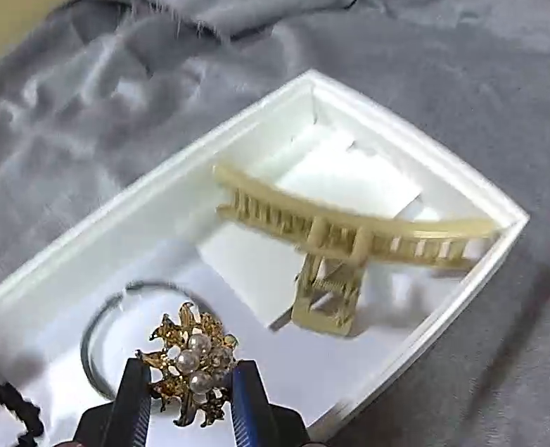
Distance of pixel (427, 89) from camera < 200 mm? Format: JSON Answer: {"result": false}
From this vantage point, how far off is pixel (130, 353) (millimetres)? Format: JSON Answer: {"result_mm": 183}
I'm trying to tell which is farther from the camera, pixel (458, 445) or pixel (423, 292). Format: JSON Answer: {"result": "pixel (423, 292)"}
What's the distance from my viewpoint to pixel (313, 405) (millimetres)? Format: JSON Answer: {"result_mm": 165}
